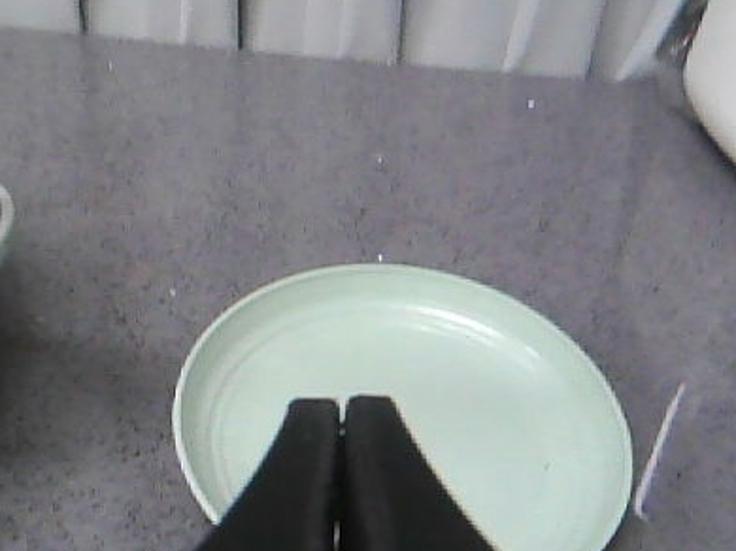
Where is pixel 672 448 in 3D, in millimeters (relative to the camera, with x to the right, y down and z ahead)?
(146, 82, 459)

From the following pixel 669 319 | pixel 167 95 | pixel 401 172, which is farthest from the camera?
pixel 167 95

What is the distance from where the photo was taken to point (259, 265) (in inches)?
21.03

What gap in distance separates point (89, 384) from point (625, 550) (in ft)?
0.838

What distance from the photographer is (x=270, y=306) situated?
0.473 metres

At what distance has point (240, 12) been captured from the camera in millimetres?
740

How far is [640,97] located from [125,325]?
45.9 cm

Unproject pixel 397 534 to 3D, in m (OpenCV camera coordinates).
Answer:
(0.003, 0.023, 0.085)

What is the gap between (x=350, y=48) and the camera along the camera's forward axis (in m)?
0.751

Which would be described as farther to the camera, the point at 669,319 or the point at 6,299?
the point at 669,319

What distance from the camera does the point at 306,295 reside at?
483 mm

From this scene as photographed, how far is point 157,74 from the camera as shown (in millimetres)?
703

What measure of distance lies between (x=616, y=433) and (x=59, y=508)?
0.797ft

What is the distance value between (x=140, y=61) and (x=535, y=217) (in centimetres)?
33.2

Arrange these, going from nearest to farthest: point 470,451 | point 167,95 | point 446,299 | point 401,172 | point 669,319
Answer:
point 470,451
point 446,299
point 669,319
point 401,172
point 167,95

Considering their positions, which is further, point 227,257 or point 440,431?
point 227,257

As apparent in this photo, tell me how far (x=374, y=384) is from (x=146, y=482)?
11.7cm

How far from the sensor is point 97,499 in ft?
1.325

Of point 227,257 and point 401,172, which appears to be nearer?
point 227,257

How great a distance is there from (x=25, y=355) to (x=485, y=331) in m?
0.230

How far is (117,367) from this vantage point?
46.4 cm

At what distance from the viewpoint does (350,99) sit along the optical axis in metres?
0.702

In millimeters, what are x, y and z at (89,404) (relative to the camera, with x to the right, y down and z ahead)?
(-131, 61, 444)
